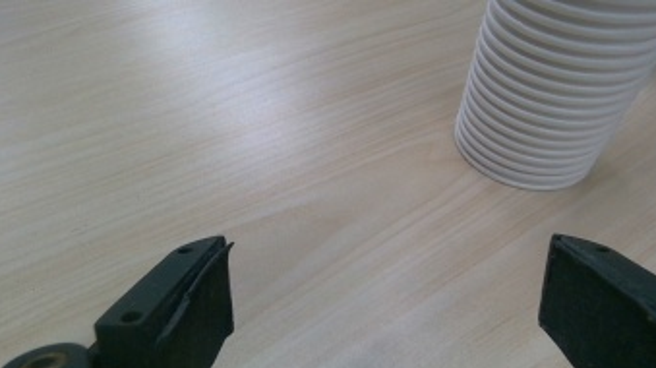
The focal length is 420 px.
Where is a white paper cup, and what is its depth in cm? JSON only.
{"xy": [567, 53], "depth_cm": 15.5}
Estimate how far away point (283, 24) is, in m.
0.308
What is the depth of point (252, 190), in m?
0.202
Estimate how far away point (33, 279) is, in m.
0.169
